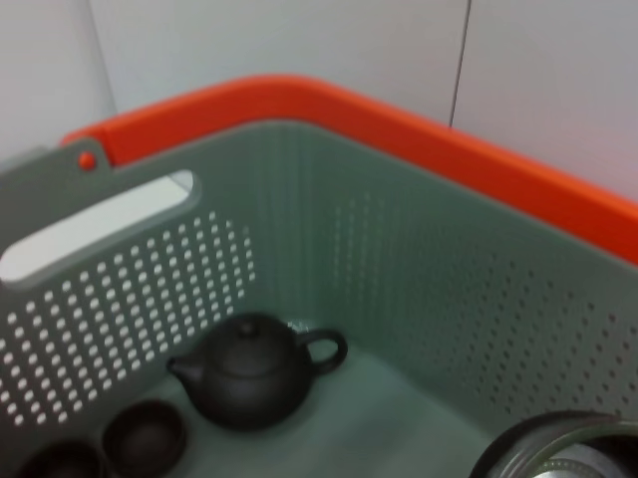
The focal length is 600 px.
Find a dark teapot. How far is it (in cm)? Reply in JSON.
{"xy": [250, 382], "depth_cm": 36.5}
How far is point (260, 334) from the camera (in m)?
0.383
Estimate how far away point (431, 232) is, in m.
0.330
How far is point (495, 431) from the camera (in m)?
0.373
